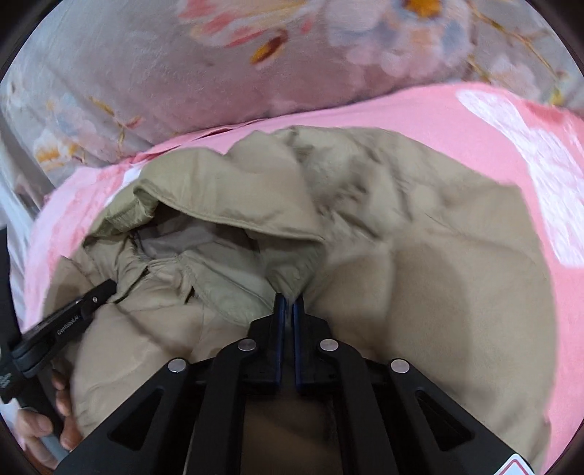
| more remote of pixel 179,294 and pixel 300,70 | Pixel 300,70. |
| depth of pixel 171,345 | 9.5 centimetres. |
| spatial distance pixel 381,259 to pixel 400,244 | 1.1 centimetres. |
